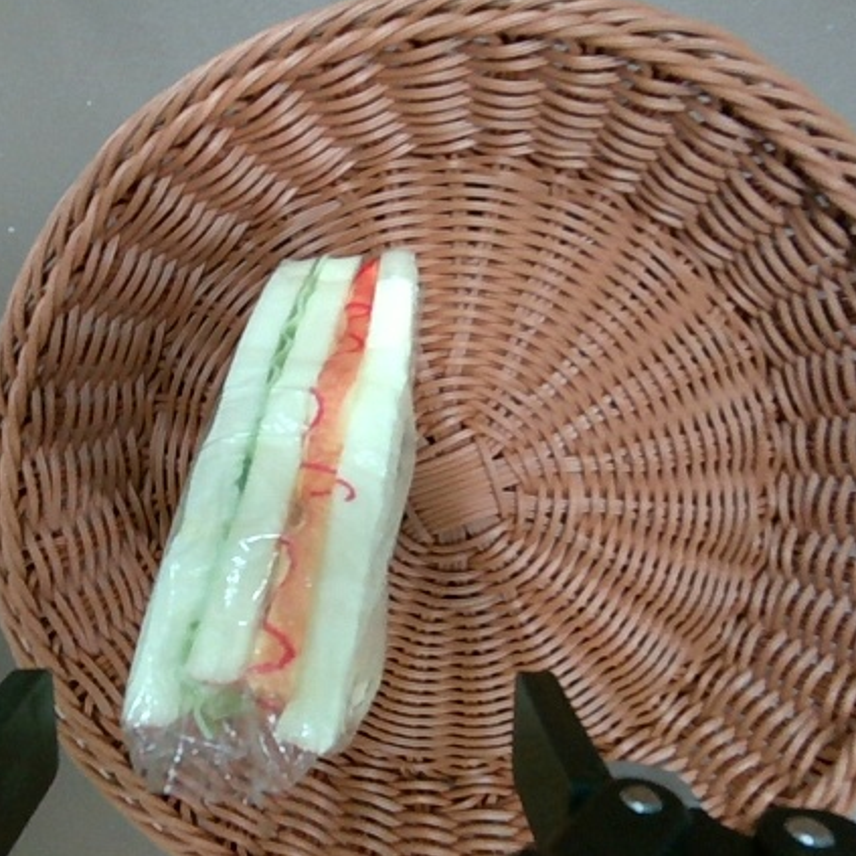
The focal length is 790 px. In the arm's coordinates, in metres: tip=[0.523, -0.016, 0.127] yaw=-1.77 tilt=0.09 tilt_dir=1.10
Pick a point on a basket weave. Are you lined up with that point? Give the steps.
Basket weave: pixel (701, 486)
Spot straight below the gripper: (295, 669)
Gap right in the image ≈ 0.120 m
Gap up in the image ≈ 0.018 m
Image right, in the arm's axes = (cos(yaw), sin(yaw)) = (cos(-1.77), sin(-1.77)) = (-0.198, -0.980)
Image up, in the arm's axes = (-sin(yaw), cos(yaw)) = (0.980, -0.198)
Move = gap right * image right + gap up * image up = 0.120 * (-0.198, -0.980) + 0.018 * (0.980, -0.198) = (-0.006, -0.121) m
New position = tip + move = (0.523, -0.016) + (-0.006, -0.121) = (0.517, -0.137) m
Length of the move = sqrt((-0.006)^2 + (-0.121)^2) = 0.121 m
Lined up (within 0.02 m)? 0.121 >= 0.02, so no
